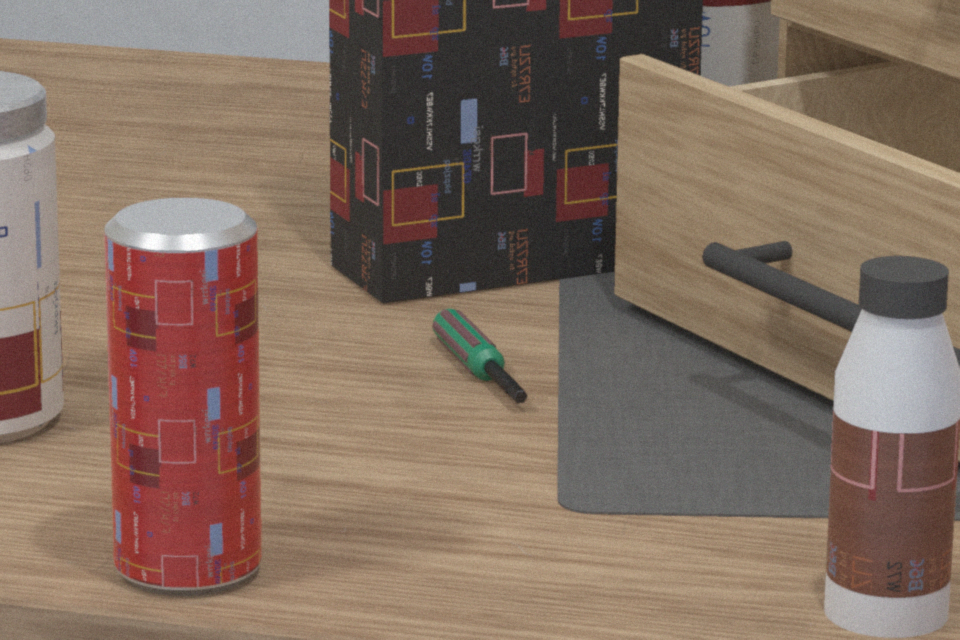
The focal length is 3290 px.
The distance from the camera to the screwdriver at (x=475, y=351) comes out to 1.38 m.
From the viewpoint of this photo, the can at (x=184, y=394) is 1.14 m away.
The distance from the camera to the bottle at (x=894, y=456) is 1.12 m.
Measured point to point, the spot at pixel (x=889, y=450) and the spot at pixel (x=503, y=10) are 0.41 m apart.
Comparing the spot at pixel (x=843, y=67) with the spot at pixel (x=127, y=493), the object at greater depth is the spot at pixel (x=843, y=67).
